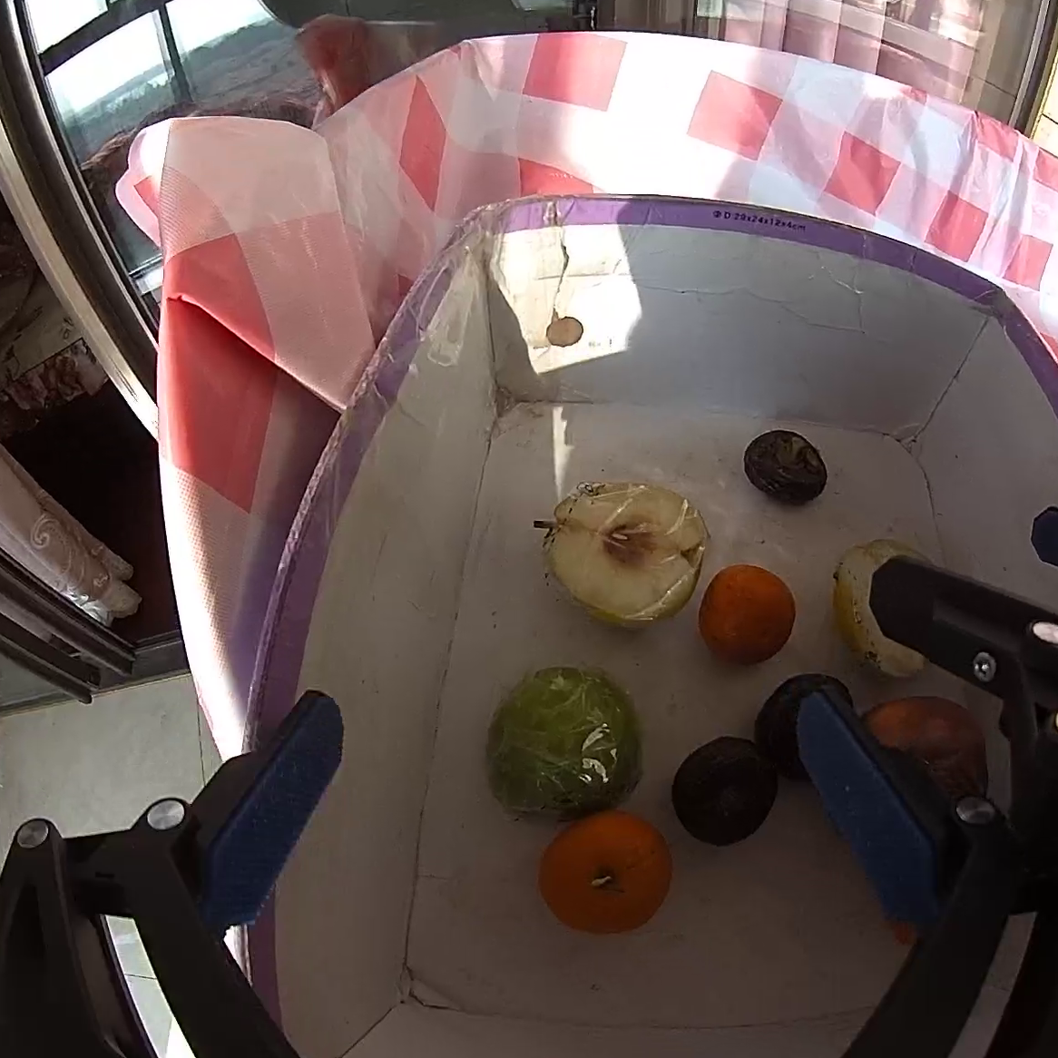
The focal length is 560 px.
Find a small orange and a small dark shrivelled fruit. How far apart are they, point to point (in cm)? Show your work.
Small orange: at (607, 870), depth ≈ 15.3 cm
Small dark shrivelled fruit: at (783, 465), depth ≈ 24.5 cm
Gap across the image ≈ 16.3 cm
Depth gap = 24.5 − 15.3 = 9.2 cm
Total distance = √(gap across the image² + depth gap²) = √(16.3² + 9.2²) = 18.7 cm
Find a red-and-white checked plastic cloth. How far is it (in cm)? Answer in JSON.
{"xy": [294, 240], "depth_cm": 11.7}
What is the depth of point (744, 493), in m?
0.26
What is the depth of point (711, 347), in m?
0.25
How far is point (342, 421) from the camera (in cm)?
13.7
